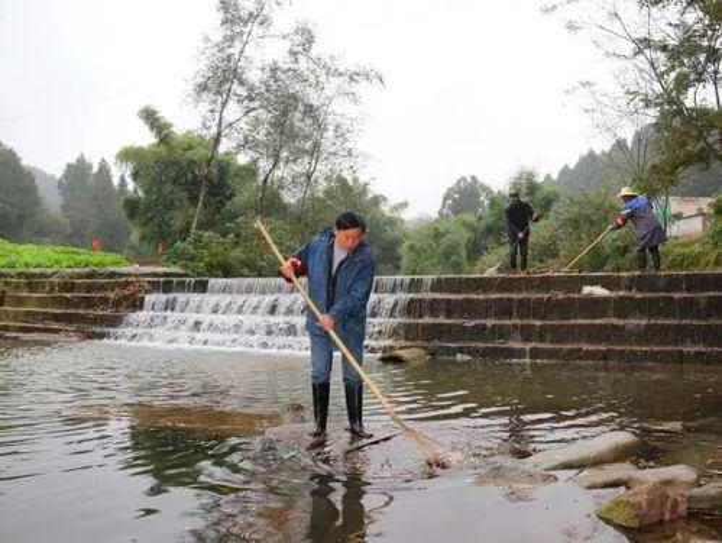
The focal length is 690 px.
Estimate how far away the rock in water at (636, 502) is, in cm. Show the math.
Endpoints: (596, 514), (687, 495)
True size ~ 38.6 cm
Size in pixels = sqrt((687 - 596)**2 + (514 - 495)**2) = 93 px
Depth = focal length * true size / size in pixels = 690 * 38.6 / 93 = 286.4 cm
